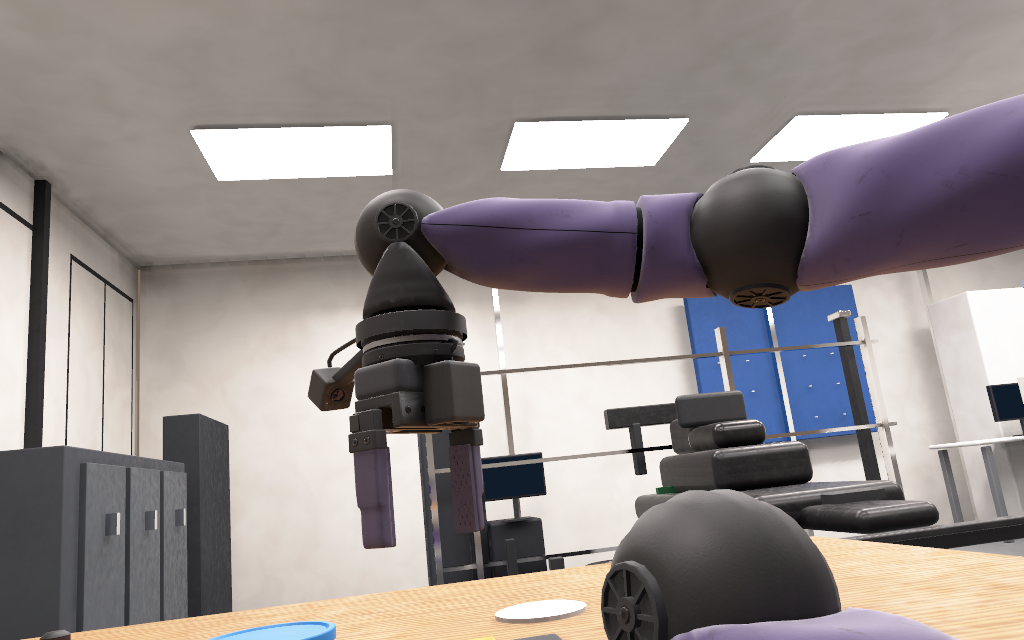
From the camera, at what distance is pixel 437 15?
360.4cm

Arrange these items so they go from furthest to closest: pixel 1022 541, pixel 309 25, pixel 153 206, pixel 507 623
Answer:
pixel 1022 541 > pixel 153 206 > pixel 309 25 > pixel 507 623

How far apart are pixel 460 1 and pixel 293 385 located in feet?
13.615

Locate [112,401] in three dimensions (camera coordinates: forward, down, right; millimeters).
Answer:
(5906, 663, -3249)

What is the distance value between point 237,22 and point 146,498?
8.351 feet

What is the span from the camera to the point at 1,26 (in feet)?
10.984

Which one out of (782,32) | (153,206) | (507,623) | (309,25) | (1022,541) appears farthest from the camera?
(1022,541)

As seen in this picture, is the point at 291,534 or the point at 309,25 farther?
the point at 291,534

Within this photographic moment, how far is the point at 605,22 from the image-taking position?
380.7 cm

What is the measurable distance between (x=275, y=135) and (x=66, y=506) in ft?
8.074

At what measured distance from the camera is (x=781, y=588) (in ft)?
0.595

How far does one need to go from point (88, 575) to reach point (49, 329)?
2.380 meters

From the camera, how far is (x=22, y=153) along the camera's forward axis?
4478 mm

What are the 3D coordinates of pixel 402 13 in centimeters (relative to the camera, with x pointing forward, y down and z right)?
(356.1, -150.3, -53.7)

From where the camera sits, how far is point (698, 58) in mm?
4241

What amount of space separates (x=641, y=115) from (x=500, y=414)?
3162 mm

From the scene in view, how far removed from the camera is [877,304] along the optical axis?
303.77 inches

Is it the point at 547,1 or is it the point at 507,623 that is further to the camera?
the point at 547,1

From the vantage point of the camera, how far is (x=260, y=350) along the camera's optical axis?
664.7cm

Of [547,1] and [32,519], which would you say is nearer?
[32,519]

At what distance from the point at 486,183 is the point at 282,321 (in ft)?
8.057

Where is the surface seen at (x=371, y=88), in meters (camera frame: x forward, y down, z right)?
(4.183, -1.333, -0.809)

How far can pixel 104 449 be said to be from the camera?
5676 mm
